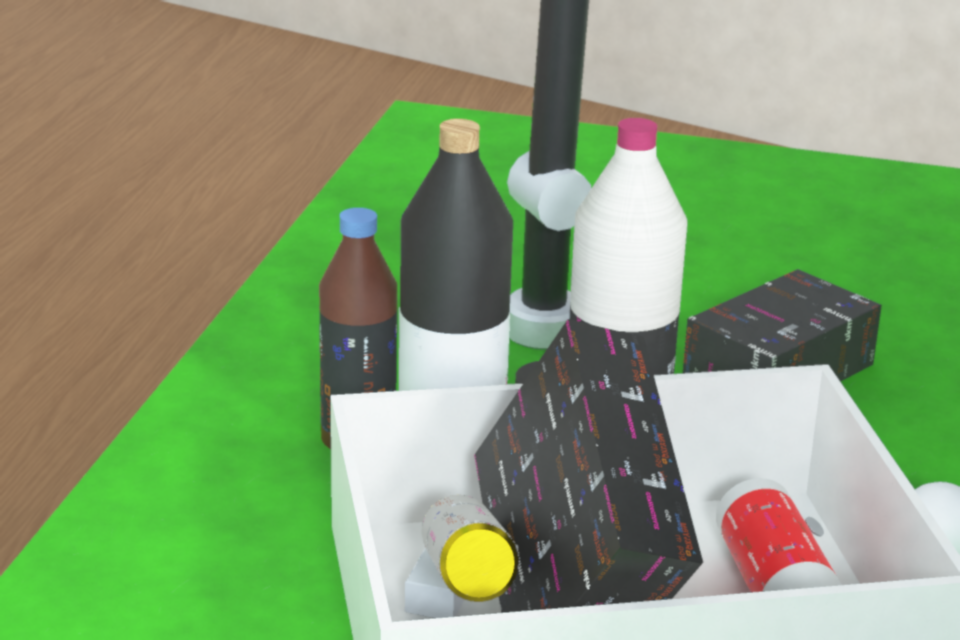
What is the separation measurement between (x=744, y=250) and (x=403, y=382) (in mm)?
589

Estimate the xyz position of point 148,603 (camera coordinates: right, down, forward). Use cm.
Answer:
(-24.7, 21.1, 142.4)

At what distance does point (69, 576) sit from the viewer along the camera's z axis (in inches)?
57.16

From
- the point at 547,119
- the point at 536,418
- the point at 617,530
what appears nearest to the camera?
the point at 617,530

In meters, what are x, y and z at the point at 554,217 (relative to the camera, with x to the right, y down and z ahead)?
(0.068, -0.093, 1.733)

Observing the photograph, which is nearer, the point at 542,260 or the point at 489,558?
the point at 489,558

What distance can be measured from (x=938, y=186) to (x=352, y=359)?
881 millimetres

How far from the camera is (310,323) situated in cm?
182.8

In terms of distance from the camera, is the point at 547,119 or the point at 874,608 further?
the point at 547,119

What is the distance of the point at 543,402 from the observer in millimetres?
1365

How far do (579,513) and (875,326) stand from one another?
581mm

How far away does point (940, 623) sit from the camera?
50.54 inches

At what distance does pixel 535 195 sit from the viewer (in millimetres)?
1723

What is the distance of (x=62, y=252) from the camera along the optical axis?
11.892 feet

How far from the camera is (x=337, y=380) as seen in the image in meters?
1.589

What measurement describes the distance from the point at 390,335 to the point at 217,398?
0.669 ft

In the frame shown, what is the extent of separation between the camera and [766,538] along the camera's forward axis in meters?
1.418
